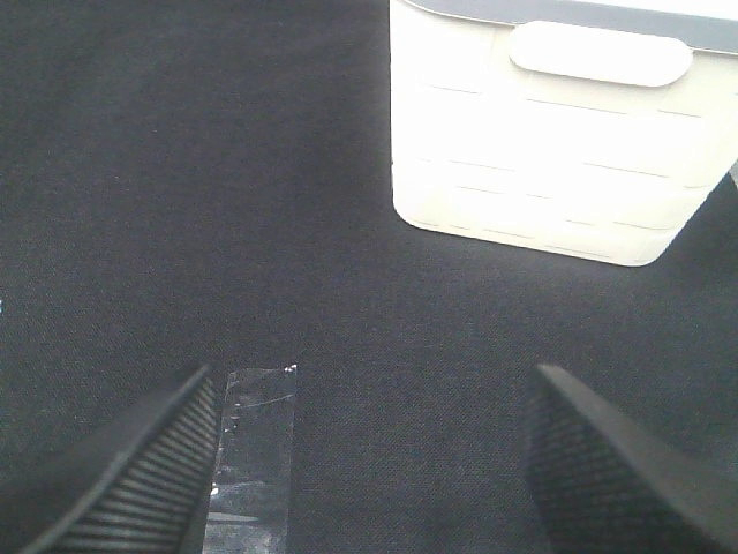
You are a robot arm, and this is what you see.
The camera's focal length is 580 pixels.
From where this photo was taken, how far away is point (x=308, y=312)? 40.5 centimeters
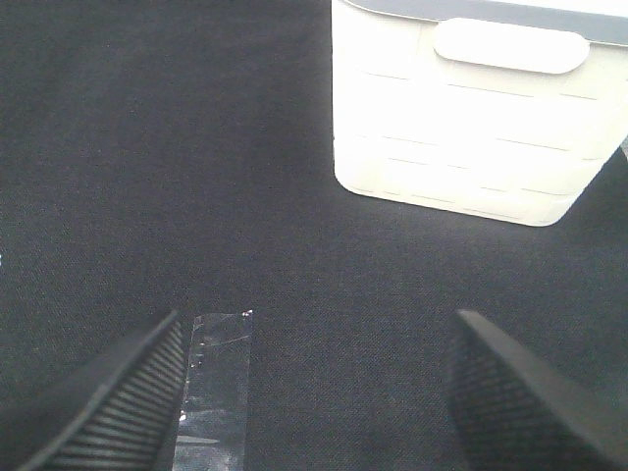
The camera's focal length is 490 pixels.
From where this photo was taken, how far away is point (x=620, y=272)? 41.1 centimeters
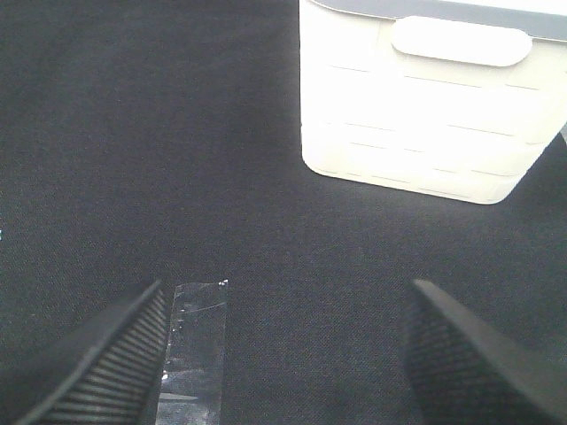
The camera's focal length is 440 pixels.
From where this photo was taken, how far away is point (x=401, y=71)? 32.3 centimeters
